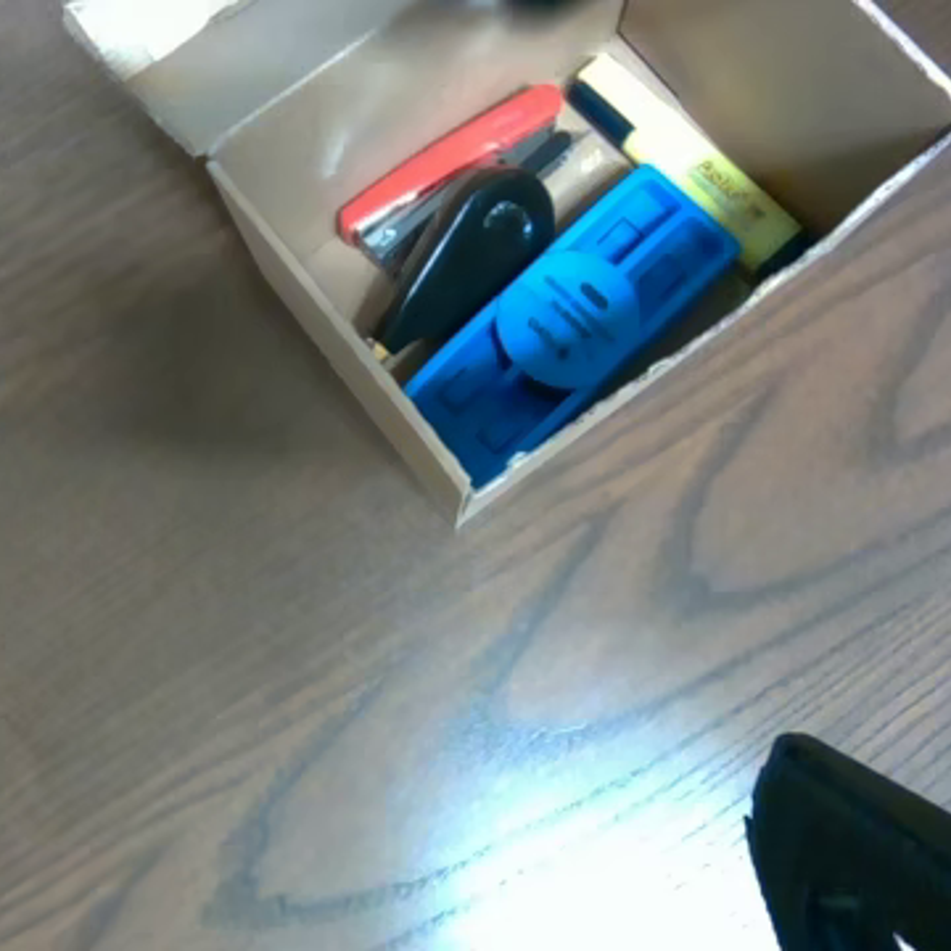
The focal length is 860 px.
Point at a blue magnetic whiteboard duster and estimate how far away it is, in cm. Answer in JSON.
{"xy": [516, 373], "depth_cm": 32.4}
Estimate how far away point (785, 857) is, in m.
0.09
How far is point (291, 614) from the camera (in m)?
0.34
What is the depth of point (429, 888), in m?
0.32
